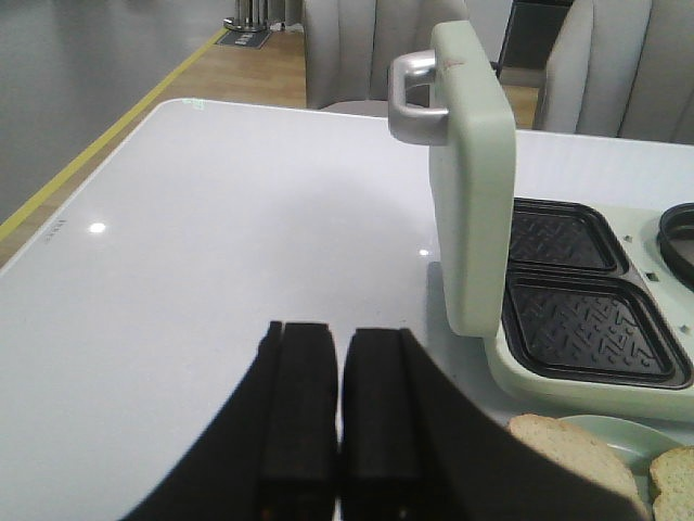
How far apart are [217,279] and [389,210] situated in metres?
0.237

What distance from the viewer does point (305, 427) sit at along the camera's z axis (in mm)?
82

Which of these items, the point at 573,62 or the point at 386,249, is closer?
the point at 386,249

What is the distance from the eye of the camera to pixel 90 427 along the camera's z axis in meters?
0.393

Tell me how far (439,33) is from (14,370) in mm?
441

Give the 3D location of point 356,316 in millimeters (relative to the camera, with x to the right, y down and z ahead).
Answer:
(8, 76, 506)

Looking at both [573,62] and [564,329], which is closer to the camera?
[564,329]

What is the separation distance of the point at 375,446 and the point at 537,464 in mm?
24

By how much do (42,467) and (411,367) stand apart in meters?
0.373

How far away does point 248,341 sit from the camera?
0.470 metres

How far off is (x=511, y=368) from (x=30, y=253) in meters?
0.477

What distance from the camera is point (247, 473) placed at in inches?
2.75

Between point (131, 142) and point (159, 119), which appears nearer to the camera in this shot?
point (131, 142)

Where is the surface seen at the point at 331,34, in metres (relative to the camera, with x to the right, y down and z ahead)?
(-0.049, -0.590, 1.559)

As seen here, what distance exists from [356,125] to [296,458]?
81.3cm

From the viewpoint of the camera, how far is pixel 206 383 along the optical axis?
431 millimetres

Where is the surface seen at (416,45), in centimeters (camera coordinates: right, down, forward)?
(21.0, -58.4, 163.2)

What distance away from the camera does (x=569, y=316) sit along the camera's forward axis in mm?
443

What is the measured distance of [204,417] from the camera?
406 millimetres

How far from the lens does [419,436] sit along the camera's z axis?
0.273 ft

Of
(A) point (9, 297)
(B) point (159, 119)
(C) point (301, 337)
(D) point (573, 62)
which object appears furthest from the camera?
(D) point (573, 62)

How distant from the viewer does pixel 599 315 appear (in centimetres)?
44.6

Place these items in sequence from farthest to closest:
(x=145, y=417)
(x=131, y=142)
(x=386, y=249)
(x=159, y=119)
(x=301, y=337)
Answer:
(x=159, y=119) → (x=131, y=142) → (x=386, y=249) → (x=145, y=417) → (x=301, y=337)
